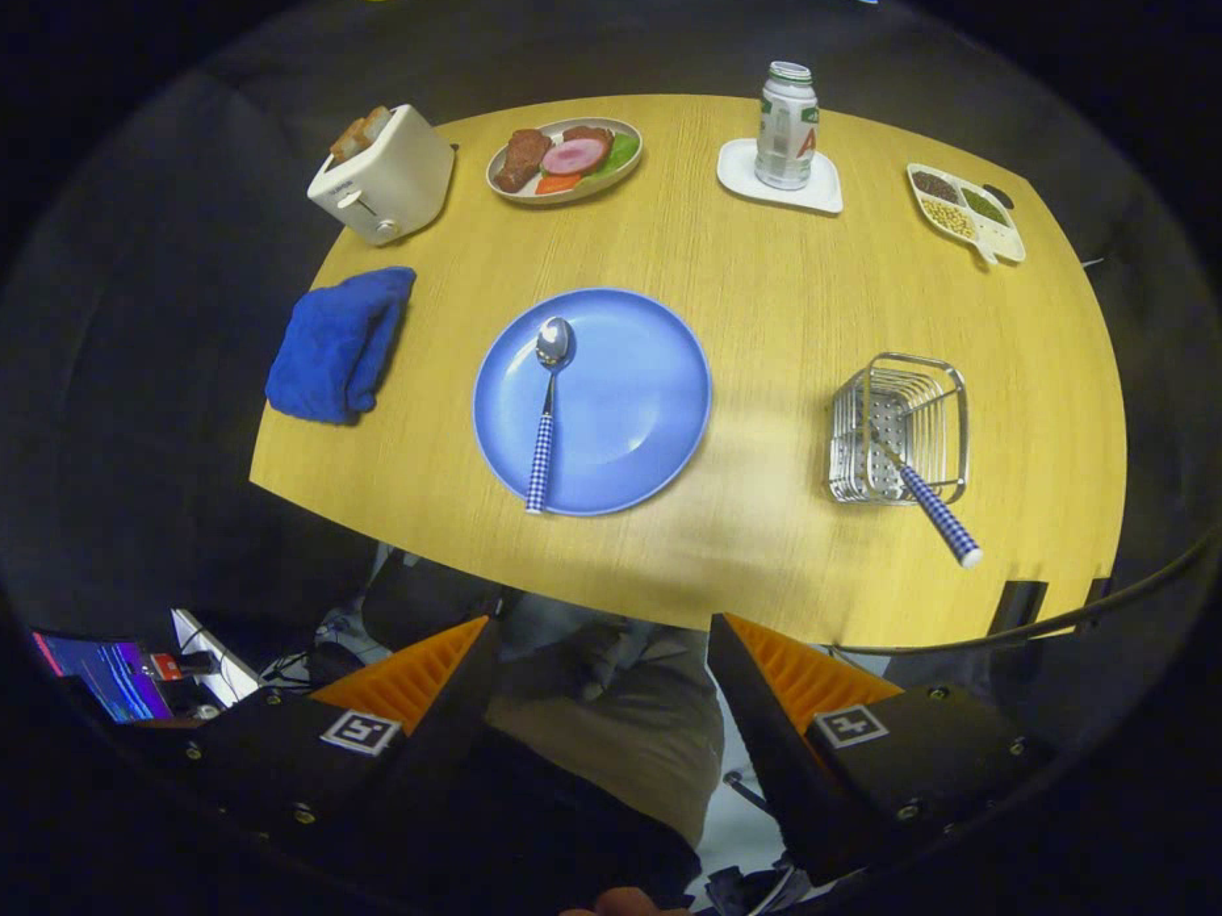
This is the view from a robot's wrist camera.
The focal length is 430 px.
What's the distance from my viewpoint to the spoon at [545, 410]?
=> It's about 35.5 cm away.
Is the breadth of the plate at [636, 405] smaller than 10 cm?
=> no
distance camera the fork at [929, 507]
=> Close to 20.0 cm.
